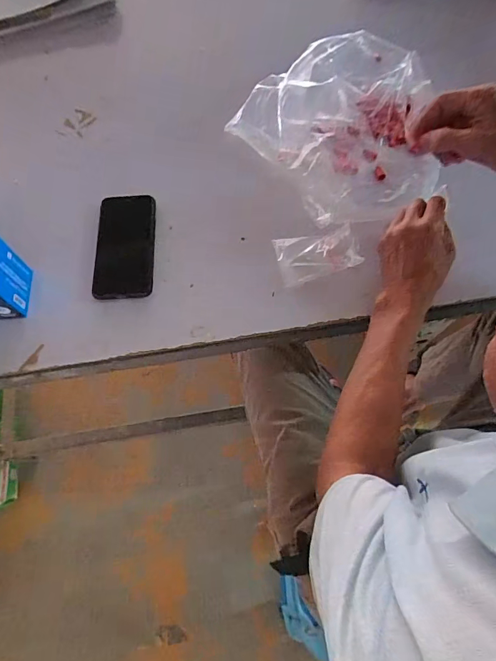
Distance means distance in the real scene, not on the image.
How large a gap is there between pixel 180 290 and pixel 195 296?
0.02 metres

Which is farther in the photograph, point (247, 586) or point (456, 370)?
point (247, 586)

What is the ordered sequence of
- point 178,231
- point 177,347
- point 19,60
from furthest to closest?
point 19,60
point 178,231
point 177,347

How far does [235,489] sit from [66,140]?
3.152 feet

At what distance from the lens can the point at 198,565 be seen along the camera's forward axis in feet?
3.65

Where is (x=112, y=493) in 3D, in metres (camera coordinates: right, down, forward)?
(-0.402, 0.481, 1.219)

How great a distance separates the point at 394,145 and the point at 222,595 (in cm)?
112.0

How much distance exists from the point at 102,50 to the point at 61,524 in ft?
4.08

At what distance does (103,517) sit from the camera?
1.23 m

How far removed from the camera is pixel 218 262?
0.56 meters

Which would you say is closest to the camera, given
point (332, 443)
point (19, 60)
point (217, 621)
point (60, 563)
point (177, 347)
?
point (332, 443)

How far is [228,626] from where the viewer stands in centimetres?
106.6

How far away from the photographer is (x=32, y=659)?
106.4 centimetres

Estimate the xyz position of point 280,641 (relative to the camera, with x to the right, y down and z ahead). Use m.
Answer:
(0.082, 0.788, 1.046)

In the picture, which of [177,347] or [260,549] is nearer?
[177,347]

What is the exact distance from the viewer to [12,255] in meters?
0.51

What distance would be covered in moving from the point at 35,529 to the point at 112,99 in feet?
3.89

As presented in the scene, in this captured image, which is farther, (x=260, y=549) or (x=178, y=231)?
(x=260, y=549)

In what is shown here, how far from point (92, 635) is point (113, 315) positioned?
39.60 inches

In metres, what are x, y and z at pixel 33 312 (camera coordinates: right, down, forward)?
(-0.283, -0.023, 0.544)

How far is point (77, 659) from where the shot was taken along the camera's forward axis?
3.456ft

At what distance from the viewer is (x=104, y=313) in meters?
0.53

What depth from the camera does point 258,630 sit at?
41.79 inches
